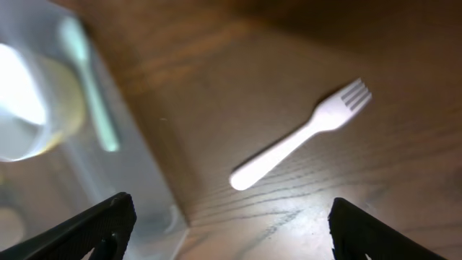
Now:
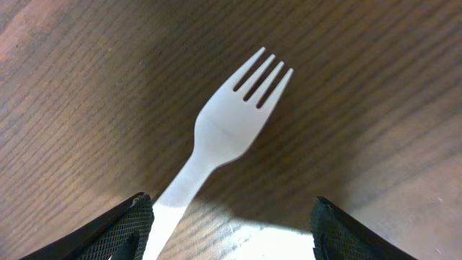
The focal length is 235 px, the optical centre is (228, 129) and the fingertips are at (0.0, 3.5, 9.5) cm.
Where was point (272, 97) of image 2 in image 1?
[358, 106]
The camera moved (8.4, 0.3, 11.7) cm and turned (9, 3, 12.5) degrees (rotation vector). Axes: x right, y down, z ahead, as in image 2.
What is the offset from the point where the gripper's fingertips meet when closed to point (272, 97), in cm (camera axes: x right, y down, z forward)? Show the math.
Match in image 1: (358, 106)
Lens distortion: small
Without the rotation = (358, 106) rotated by (-9, -3, -12.5) degrees = (337, 118)
Parallax in x = 337 - 272 = 65 px
Pixels from centre = 337 - 228 = 109 px
Depth = (focal length * move right - pixels from centre * move ahead) / parallax = (235 * 8.4 - 109 * 11.7) / 65 = (1974 - 1275.3) / 65 = 698.7 / 65 = 10.7 cm
Right of the camera = (x - centre x) * depth / focal length = (272 - 228) * 10.7 / 235 = 2.0 cm
Down from the camera = (y - centre y) * depth / focal length = (97 - 129) * 10.7 / 235 = -1.5 cm
Offset = (right, down, depth) - fingertips = (2.0, -1.5, 10.7) - (0.0, 3.5, 9.5) = (2.0, -5.0, 1.2) cm
Would closing now pinch that exact spot? no
